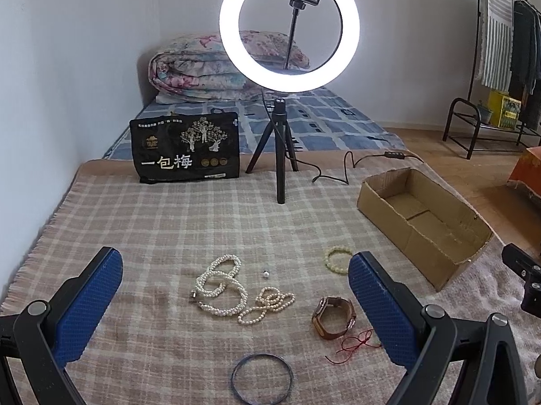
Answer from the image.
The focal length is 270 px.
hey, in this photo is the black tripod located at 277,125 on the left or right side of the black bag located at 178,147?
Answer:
right
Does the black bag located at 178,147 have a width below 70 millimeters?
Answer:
Nope
